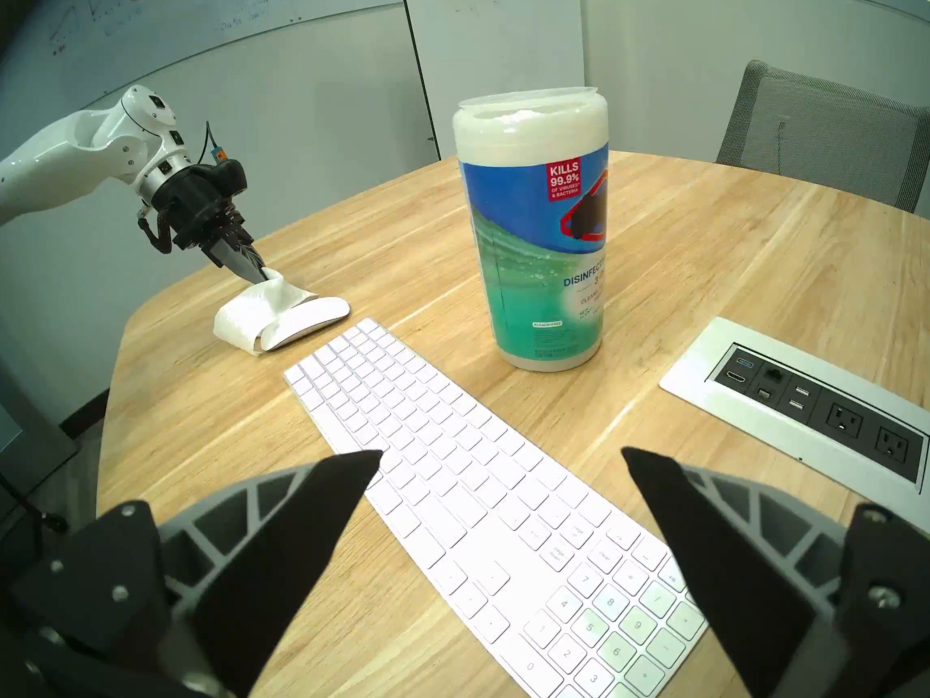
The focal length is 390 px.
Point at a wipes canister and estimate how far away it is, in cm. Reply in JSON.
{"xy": [533, 147], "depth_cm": 23.0}
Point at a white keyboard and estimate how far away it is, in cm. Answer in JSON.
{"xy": [565, 588], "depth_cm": 21.9}
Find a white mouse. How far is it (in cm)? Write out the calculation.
Pixel: (313, 314)
Edge pixels: (259, 339), (344, 300)
Size in the image = √((344 - 259)² + (339 - 300)²) = 94 px
Real size ≈ 11.0 cm
Distance = focal length · real size / size in the image = 390 · 11.0 / 94 = 45.6 cm
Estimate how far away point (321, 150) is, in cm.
177.1
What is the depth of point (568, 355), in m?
0.343
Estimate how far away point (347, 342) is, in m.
0.423
